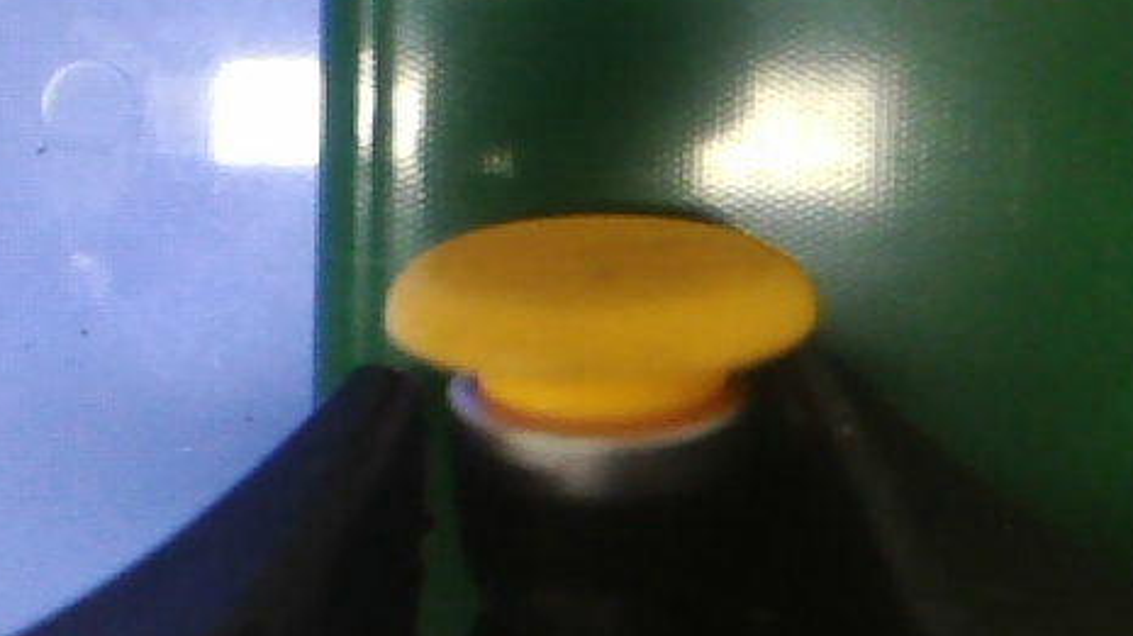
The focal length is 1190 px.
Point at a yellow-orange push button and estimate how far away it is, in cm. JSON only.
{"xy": [593, 325], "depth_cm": 10.7}
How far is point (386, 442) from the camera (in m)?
0.108
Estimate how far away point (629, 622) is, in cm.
10.8
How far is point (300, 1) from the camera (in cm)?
20.8
